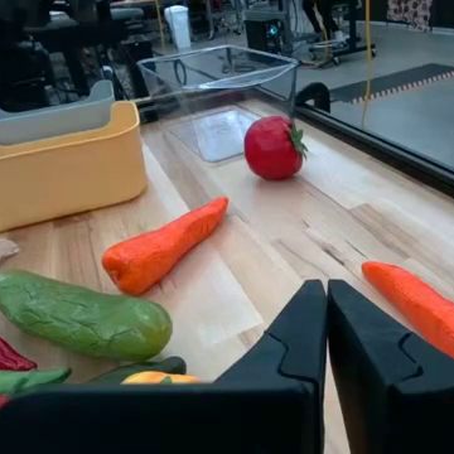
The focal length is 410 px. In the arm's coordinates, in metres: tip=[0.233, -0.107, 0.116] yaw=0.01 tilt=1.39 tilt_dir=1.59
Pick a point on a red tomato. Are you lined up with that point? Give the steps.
Red tomato: pixel (274, 145)
Spot straight below the gripper: below the picture
Offset right in the picture ≈ -0.032 m
Offset up in the picture ≈ 0.330 m
Picture right, in the arm's axes = (cos(yaw), sin(yaw)) = (cos(0.01), sin(0.01)) = (1.000, 0.010)
Picture up, in the arm's axes = (-sin(yaw), cos(yaw)) = (-0.010, 1.000)
Move = offset right × picture right + offset up × picture up = -0.032 × (1.000, 0.010) + 0.330 × (-0.010, 1.000) = (-0.035, 0.330) m
New position = tip + move = (0.233, -0.107) + (-0.035, 0.330) = (0.198, 0.223) m
Length of the move = √((-0.035)² + 0.330²) = 0.332 m
Lined up (within 0.02 m)? 0.332 ≥ 0.02, so no
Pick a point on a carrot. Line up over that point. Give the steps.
Carrot: pixel (139, 260)
Spot straight below the gripper: below the picture
Offset right in the picture ≈ -0.128 m
Offset up in the picture ≈ 0.161 m
Picture right, in the arm's axes = (cos(yaw), sin(yaw)) = (cos(0.01), sin(0.01)) = (1.000, 0.010)
Picture up, in the arm's axes = (-sin(yaw), cos(yaw)) = (-0.010, 1.000)
Move = offset right × picture right + offset up × picture up = -0.128 × (1.000, 0.010) + 0.161 × (-0.010, 1.000) = (-0.130, 0.160) m
New position = tip + move = (0.233, -0.107) + (-0.130, 0.160) = (0.103, 0.053) m
Length of the move = √((-0.130)² + 0.160²) = 0.206 m
Lined up to begin with (within 0.02 m)? 0.206 ≥ 0.02, so no
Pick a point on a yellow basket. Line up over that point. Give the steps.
Yellow basket: pixel (10, 187)
Spot straight below the gripper: below the picture
Offset right in the picture ≈ -0.285 m
Offset up in the picture ≈ 0.271 m
Picture right, in the arm's axes = (cos(yaw), sin(yaw)) = (cos(0.01), sin(0.01)) = (1.000, 0.010)
Picture up, in the arm's axes = (-sin(yaw), cos(yaw)) = (-0.010, 1.000)
Move = offset right × picture right + offset up × picture up = -0.285 × (1.000, 0.010) + 0.271 × (-0.010, 1.000) = (-0.288, 0.268) m
New position = tip + move = (0.233, -0.107) + (-0.288, 0.268) = (-0.055, 0.161) m
Length of the move = √((-0.288)² + 0.268²) = 0.393 m
Lined up to begin with (within 0.02 m)? 0.393 ≥ 0.02, so no
